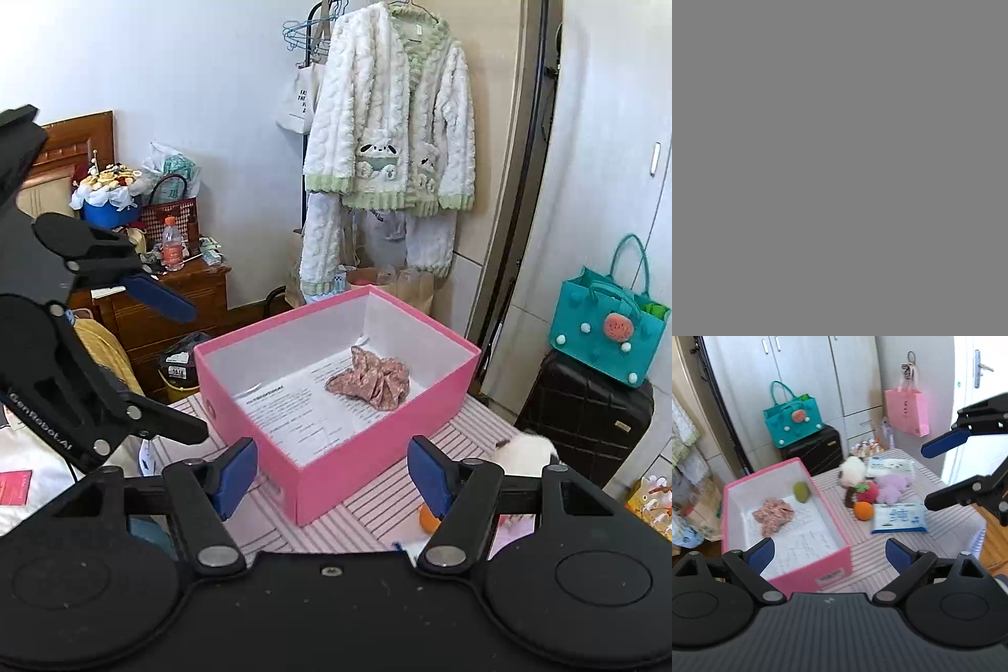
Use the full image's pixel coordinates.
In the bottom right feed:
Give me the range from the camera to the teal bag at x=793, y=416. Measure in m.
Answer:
0.893 m
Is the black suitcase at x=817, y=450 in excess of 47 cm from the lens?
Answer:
yes
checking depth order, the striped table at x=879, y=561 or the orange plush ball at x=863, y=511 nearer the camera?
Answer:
the striped table
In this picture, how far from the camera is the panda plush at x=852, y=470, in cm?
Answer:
47.9 cm
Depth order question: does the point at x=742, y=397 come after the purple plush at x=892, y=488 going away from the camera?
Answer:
yes
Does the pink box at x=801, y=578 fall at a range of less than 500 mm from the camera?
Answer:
yes
